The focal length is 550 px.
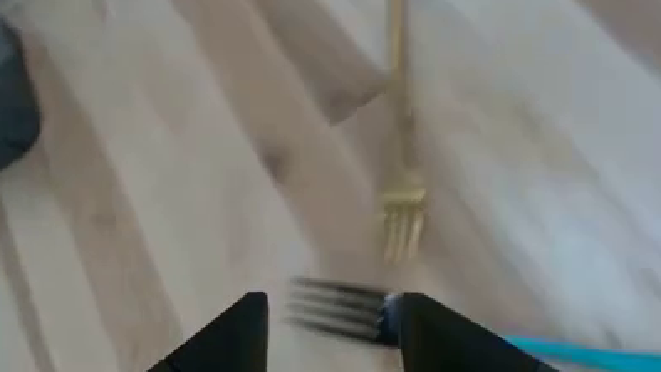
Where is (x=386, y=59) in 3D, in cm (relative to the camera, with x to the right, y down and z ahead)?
(2.9, -6.8, 30.3)

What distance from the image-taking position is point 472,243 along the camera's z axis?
26.1 centimetres

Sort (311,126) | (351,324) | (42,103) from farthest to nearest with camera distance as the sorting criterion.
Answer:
1. (42,103)
2. (311,126)
3. (351,324)

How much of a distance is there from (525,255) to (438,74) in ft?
0.335

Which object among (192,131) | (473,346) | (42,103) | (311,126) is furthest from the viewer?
(42,103)

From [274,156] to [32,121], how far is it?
190mm

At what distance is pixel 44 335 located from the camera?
1.064ft

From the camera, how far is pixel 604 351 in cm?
22.9

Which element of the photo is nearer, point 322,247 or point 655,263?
point 655,263

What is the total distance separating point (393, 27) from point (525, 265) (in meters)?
0.145

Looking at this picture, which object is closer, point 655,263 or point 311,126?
point 655,263

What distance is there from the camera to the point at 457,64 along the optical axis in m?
0.290

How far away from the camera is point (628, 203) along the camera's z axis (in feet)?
0.806

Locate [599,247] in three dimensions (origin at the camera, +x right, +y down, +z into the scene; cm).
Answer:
(11.6, 2.7, 24.4)

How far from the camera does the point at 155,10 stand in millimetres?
372

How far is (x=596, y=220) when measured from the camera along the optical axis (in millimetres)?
247

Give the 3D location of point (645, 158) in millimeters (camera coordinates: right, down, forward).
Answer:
(136, -11, 249)

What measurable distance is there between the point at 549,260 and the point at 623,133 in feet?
0.215

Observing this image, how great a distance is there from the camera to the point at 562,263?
0.808 ft

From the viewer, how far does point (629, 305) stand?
23.3cm

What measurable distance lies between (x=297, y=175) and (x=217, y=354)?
0.228 metres

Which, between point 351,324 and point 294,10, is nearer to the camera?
point 351,324

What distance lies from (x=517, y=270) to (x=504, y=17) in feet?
0.422
